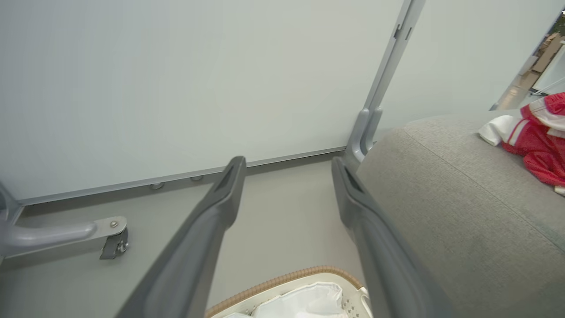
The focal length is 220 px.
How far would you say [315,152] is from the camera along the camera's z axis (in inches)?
30.35

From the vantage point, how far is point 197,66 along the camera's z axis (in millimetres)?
440

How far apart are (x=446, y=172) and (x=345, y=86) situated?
1.233 ft

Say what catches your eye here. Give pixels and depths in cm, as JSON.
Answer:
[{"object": "seat", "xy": [441, 198], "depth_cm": 36.7}]

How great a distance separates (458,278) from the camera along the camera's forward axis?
343 mm

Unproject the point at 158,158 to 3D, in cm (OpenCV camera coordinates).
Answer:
(-30.9, 1.9, 52.2)

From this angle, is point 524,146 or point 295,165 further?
point 295,165

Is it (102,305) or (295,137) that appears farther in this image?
(295,137)

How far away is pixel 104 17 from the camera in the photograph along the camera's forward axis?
331 millimetres

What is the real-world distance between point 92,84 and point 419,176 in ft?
2.061

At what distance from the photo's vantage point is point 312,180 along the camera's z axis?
752mm

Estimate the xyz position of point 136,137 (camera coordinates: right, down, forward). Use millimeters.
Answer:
(-329, -29, 470)

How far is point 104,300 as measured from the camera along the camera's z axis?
39.1 cm

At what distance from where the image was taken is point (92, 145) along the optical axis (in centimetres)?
43.9

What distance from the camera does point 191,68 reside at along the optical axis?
43.6 cm

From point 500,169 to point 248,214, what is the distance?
0.548 m

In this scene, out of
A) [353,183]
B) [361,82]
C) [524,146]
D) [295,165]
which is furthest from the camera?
[295,165]

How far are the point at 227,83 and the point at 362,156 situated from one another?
1.811 feet
